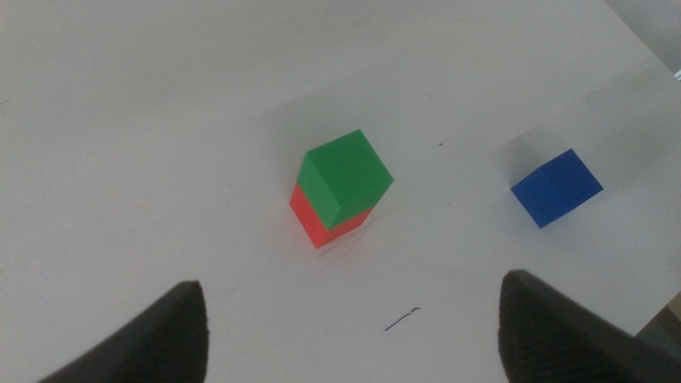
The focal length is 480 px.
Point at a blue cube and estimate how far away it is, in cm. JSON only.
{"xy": [557, 186], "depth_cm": 44.5}
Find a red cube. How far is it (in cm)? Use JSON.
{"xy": [309, 217], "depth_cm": 40.2}
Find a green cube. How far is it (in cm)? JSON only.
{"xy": [343, 175], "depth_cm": 35.0}
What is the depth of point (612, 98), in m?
0.588
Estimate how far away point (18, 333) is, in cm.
35.3
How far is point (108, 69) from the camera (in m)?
0.482
